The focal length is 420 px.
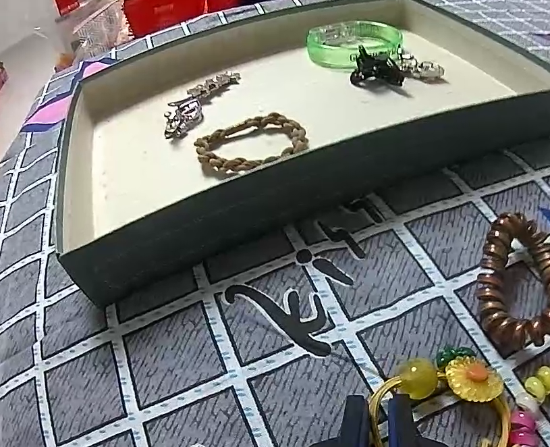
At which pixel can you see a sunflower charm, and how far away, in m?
[473,382], 0.113 m

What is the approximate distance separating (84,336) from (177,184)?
9.4cm

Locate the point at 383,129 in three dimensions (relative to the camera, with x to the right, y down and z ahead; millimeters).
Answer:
(45, -41, 172)

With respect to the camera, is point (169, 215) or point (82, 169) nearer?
point (169, 215)

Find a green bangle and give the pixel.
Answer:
(355, 41)

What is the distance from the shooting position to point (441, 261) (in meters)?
0.161

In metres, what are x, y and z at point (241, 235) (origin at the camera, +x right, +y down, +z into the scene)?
(-0.015, 0.005, 0.181)

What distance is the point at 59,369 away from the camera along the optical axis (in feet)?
0.516

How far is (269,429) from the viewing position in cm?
12.6

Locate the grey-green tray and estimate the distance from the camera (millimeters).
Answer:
(298,182), 174 millimeters

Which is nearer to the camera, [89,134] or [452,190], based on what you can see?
[452,190]

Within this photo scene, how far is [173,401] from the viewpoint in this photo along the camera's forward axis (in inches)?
5.50

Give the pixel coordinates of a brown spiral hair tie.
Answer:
[524,277]

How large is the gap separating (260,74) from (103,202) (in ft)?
0.484

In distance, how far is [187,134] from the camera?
0.259 meters

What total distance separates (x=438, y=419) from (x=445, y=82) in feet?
0.754

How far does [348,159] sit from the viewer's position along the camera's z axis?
17.6cm

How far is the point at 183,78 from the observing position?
322mm

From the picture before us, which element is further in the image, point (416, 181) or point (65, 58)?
point (65, 58)

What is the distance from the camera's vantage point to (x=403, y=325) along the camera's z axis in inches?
5.68

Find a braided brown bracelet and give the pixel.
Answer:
(250,142)

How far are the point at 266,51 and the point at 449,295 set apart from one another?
0.265 meters
